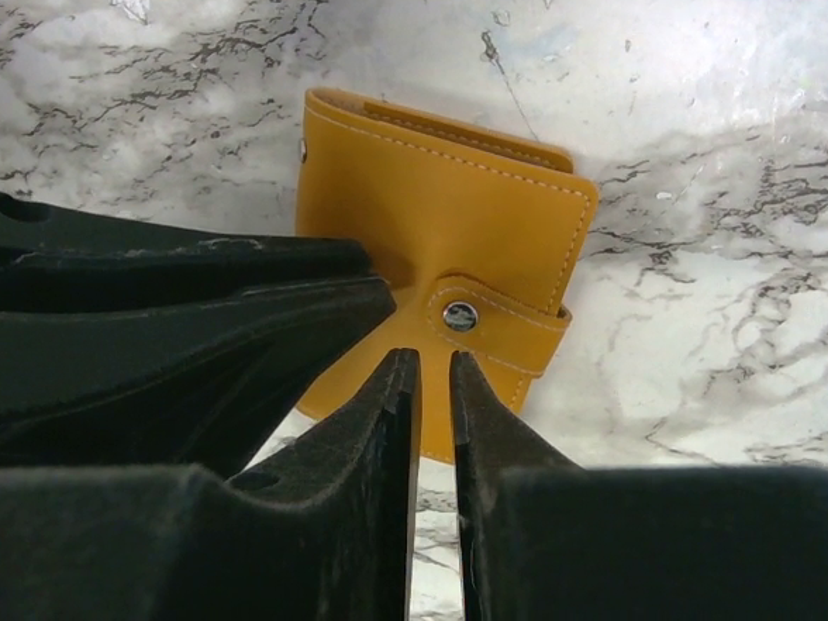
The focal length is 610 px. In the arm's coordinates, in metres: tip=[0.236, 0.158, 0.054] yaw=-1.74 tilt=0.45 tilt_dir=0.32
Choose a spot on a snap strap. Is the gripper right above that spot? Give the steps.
Snap strap: at (516, 331)
Going straight down, the gripper lands at: (455, 317)
Gap right in the picture ≈ 0.017 m
Gap up in the picture ≈ -0.003 m
Picture right, in the arm's axes = (cos(yaw), sin(yaw)) = (cos(-1.74), sin(-1.74)) = (-0.168, -0.986)
Picture up, in the arm's axes = (-sin(yaw), cos(yaw)) = (0.986, -0.168)
Move = gap right × picture right + gap up × picture up = 0.017 × (-0.168, -0.986) + (-0.003) × (0.986, -0.168) = (-0.006, -0.016) m
Target = tip + move = (0.236, 0.158) + (-0.006, -0.016) = (0.230, 0.142) m
Length of the move = √((-0.006)² + (-0.016)²) = 0.017 m
Lined up (within 0.02 m)? 0.017 < 0.02, so yes
